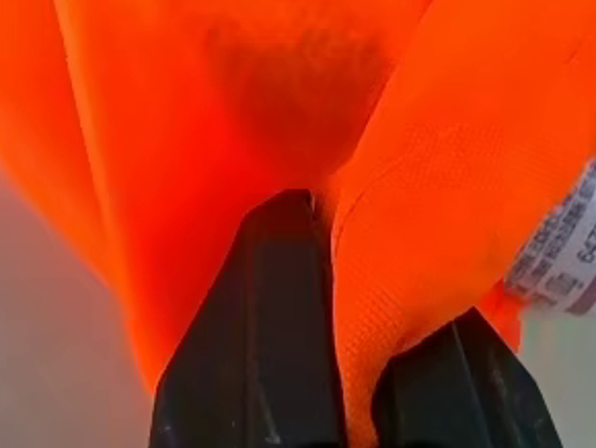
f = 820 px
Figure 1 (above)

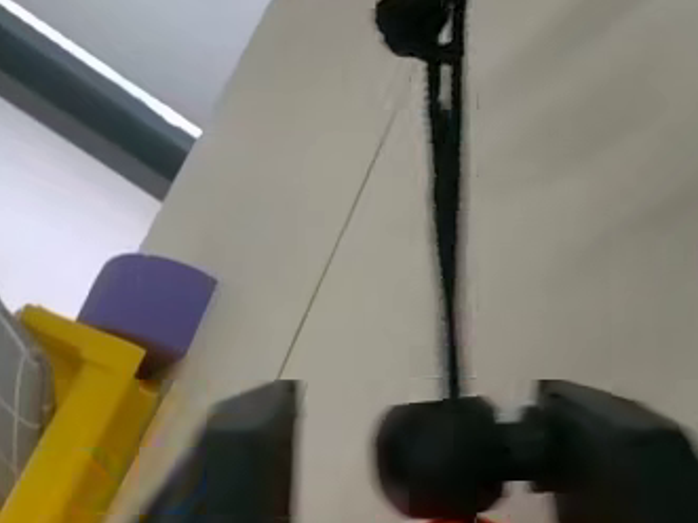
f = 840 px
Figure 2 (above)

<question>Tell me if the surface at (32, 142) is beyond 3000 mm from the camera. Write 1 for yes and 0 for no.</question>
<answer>0</answer>
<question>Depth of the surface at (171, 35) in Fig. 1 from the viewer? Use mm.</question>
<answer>100 mm</answer>
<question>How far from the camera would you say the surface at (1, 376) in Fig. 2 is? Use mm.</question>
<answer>431 mm</answer>
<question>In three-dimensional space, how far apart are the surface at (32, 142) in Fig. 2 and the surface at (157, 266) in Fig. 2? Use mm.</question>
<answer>681 mm</answer>
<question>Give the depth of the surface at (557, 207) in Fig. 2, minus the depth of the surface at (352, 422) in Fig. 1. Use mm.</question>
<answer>156 mm</answer>
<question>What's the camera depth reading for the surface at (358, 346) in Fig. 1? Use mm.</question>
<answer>65 mm</answer>
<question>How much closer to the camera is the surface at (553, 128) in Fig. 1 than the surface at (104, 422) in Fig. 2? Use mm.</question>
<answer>326 mm</answer>
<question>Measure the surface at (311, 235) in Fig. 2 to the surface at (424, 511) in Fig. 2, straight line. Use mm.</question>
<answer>293 mm</answer>
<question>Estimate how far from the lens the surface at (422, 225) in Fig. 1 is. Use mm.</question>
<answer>67 mm</answer>
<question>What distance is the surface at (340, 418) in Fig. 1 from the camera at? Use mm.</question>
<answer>62 mm</answer>
